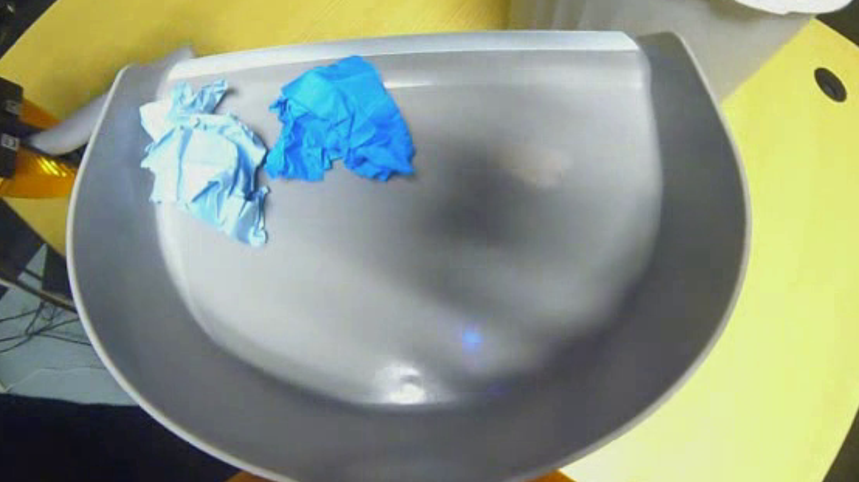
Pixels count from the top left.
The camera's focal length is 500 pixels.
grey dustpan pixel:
(x=450, y=268)
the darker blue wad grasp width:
2 in.
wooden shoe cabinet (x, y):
Not found.
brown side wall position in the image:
Not found.
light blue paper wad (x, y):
(x=205, y=168)
